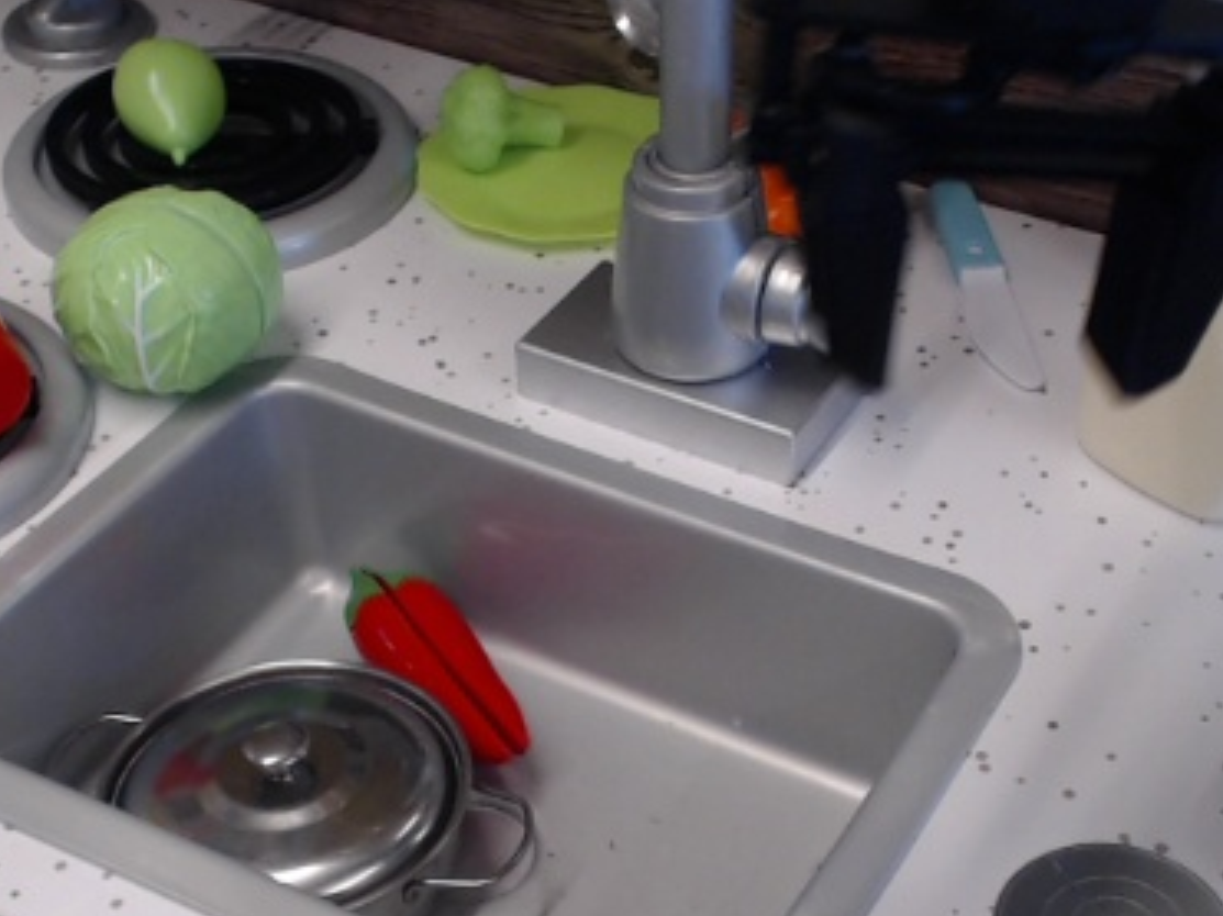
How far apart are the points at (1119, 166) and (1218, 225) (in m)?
0.020
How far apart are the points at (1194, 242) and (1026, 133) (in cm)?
3.6
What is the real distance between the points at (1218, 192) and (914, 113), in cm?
5.4
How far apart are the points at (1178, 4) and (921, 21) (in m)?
0.050
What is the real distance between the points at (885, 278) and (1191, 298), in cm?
5.7
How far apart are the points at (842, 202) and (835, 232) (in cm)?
0.5
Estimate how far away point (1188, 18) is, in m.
0.338
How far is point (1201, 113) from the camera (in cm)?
34.9
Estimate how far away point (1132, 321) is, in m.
0.370
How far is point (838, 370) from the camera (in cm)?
35.8
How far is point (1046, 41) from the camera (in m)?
0.323
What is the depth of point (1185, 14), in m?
0.339
